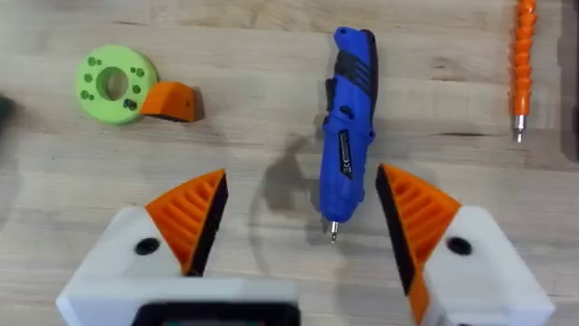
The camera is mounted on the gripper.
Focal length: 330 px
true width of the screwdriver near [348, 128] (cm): 5.5
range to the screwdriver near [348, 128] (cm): 33.8
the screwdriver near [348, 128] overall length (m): 0.200
